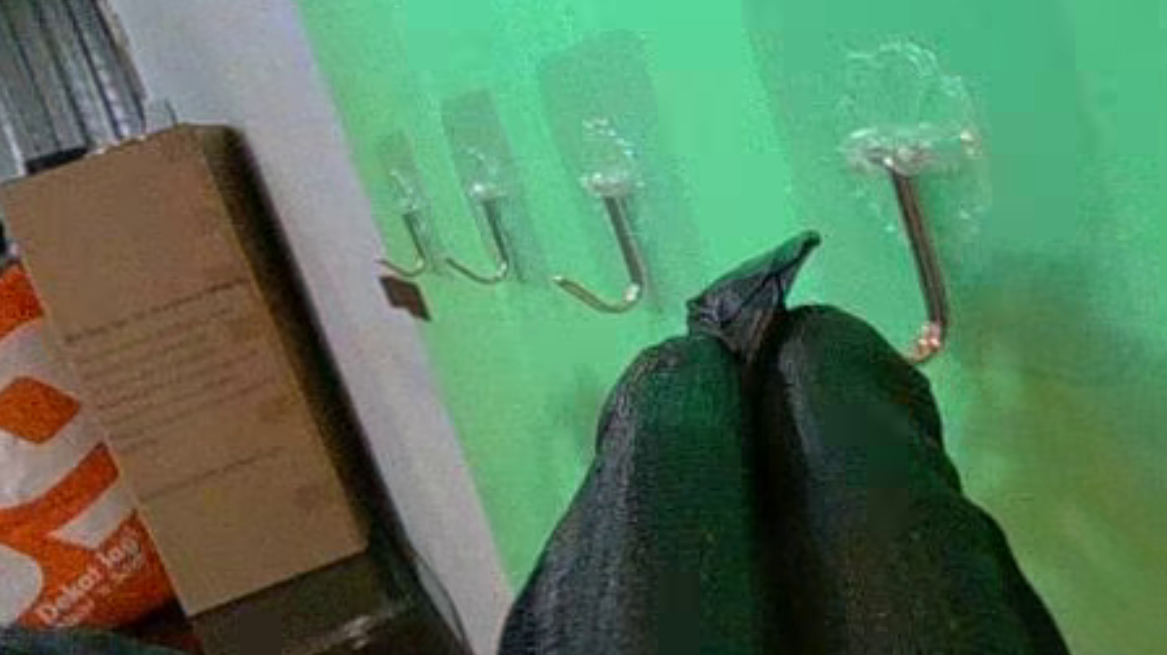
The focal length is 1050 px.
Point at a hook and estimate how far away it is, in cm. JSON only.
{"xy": [614, 202], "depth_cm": 21.3}
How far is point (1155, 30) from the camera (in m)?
0.093
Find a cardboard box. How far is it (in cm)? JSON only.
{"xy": [155, 264], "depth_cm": 86.3}
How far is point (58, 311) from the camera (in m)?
0.854
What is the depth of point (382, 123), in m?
0.385
